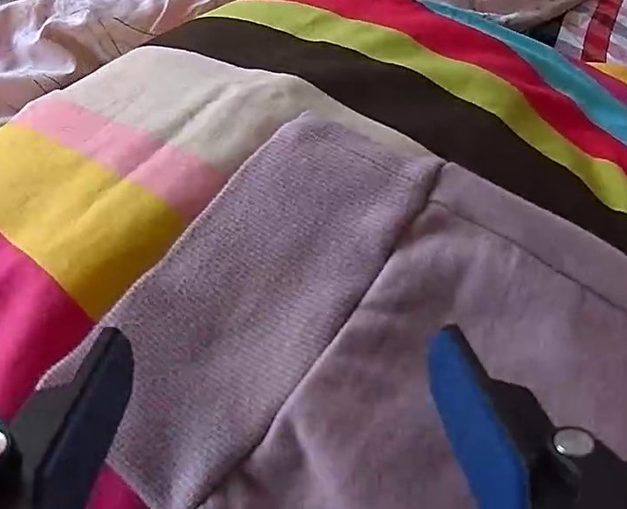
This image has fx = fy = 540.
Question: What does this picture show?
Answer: A gripper is held over a mauve piece of fabric with a ribbed band, which lies on a brightly striped cloth.

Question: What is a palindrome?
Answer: A palindrome is a word or phrase that reads the same forwards and backwards, such as "level".

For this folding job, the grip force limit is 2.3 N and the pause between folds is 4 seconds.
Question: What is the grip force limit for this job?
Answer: 2.3 N

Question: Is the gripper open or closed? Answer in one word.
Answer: Open

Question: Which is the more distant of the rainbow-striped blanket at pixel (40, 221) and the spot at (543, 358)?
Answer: rainbow-striped blanket at pixel (40, 221)

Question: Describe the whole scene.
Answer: Two dark gripper fingers, one with a blue inner face, reach in from the bottom of the view over a mauve fabric item with a ribbed band and visible seams. It lies on a cloth with bold stripes in colours such as pink, yellow, cream, dark brown, lime green, red and blue. Pale, rumpled fabric and a bit of checked fabric can be seen at the top corners.

